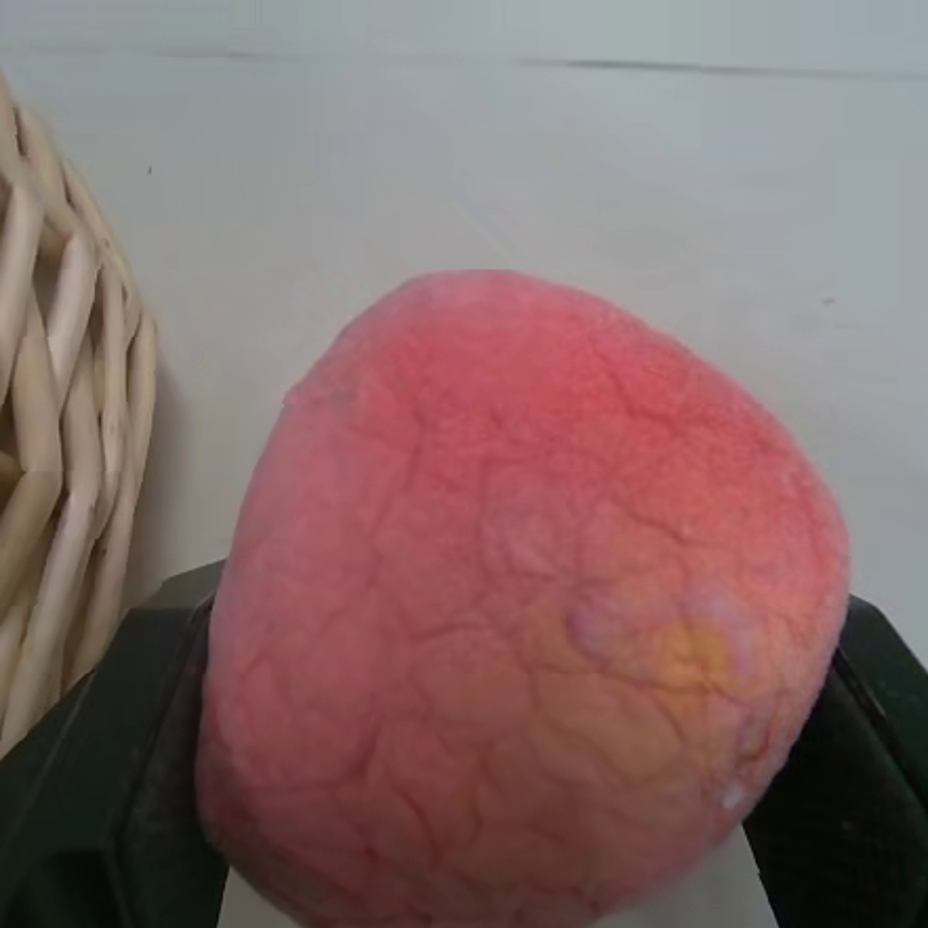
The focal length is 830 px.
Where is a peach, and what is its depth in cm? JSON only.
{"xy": [531, 600], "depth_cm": 5.8}
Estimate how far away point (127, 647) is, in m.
0.070
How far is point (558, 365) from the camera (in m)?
0.067
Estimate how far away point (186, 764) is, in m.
0.065
